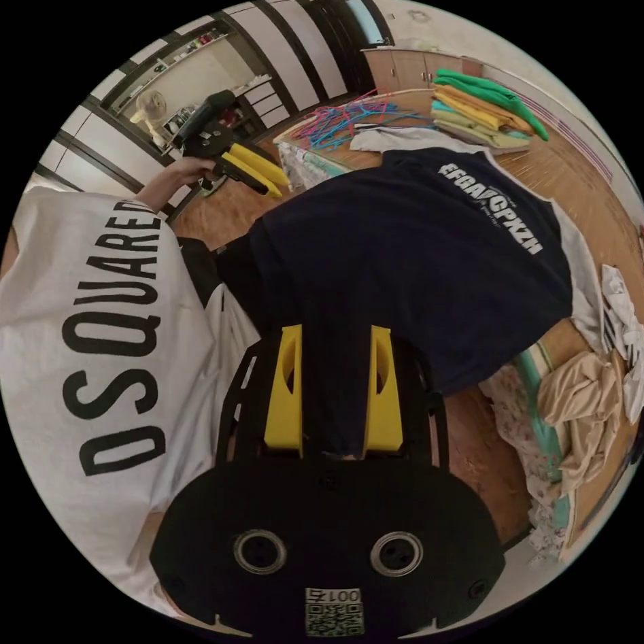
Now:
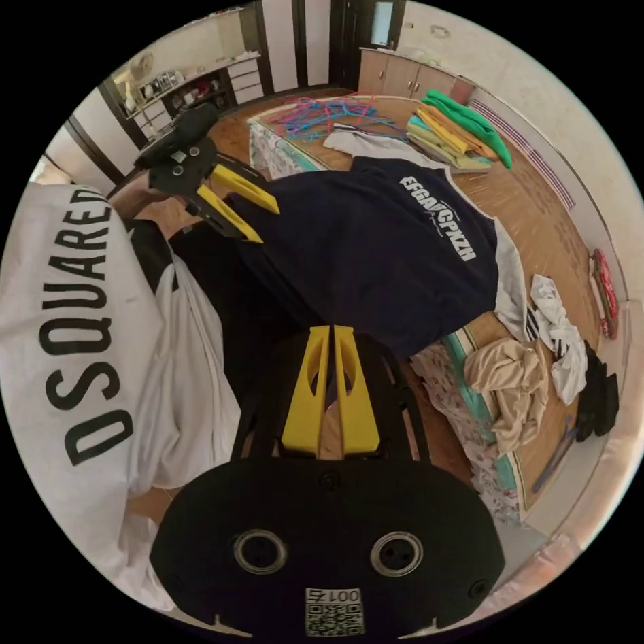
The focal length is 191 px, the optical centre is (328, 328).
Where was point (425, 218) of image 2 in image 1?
[476, 208]
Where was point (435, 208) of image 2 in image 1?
[485, 195]
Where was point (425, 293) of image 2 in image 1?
[490, 301]
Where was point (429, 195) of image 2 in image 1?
[475, 182]
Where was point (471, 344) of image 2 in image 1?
[547, 364]
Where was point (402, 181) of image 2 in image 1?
[442, 170]
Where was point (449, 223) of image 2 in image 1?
[504, 211]
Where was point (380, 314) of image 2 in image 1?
[433, 335]
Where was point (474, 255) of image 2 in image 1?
[540, 247]
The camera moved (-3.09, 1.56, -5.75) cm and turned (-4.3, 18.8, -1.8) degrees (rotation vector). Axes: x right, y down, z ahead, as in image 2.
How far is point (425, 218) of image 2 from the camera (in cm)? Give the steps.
Same point in image 1: (476, 208)
Lens distortion: too large to triangulate
Estimated depth ≈ 36.3 cm
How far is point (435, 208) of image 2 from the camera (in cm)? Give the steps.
Same point in image 1: (485, 195)
Lens distortion: too large to triangulate
Estimated depth ≈ 37.6 cm
